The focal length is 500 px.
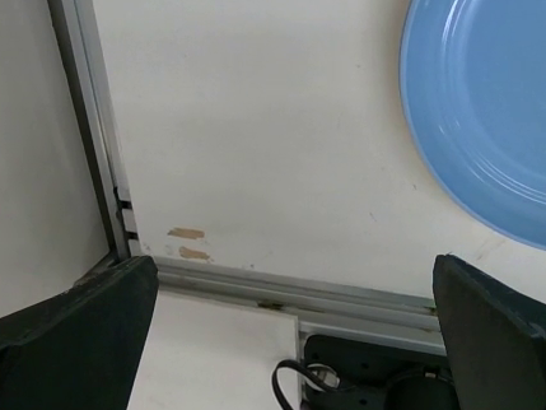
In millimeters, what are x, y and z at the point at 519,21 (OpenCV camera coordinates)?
(123, -92, 239)

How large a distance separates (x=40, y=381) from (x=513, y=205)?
253 mm

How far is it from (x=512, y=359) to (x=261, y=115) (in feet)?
0.845

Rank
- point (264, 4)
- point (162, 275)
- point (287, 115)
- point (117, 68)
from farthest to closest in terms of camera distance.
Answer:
1. point (162, 275)
2. point (117, 68)
3. point (287, 115)
4. point (264, 4)

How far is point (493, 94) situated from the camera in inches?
10.12

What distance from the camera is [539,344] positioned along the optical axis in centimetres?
7.7

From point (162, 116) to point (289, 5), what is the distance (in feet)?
0.392

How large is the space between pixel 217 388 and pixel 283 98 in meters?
0.278

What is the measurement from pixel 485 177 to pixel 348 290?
0.449 feet

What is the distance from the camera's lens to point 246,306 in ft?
1.316

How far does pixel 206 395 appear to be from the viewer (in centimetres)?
46.2

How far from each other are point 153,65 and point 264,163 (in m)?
0.097

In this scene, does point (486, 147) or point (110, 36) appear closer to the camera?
point (486, 147)

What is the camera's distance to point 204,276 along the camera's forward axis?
1.329ft

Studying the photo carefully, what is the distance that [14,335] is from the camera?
3.53 inches

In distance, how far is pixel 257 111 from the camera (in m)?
0.323

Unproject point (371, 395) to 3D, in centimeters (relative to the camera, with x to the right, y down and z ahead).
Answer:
(7.9, 15.4, 39.5)

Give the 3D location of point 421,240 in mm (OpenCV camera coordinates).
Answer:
(99, 23, 323)

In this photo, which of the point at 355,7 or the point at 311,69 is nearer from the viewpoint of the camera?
the point at 355,7

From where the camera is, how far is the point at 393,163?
307 mm

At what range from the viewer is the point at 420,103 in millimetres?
258

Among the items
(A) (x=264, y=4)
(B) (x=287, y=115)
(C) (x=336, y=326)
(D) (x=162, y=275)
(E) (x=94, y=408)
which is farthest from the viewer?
(D) (x=162, y=275)

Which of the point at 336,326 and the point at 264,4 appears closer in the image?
the point at 264,4
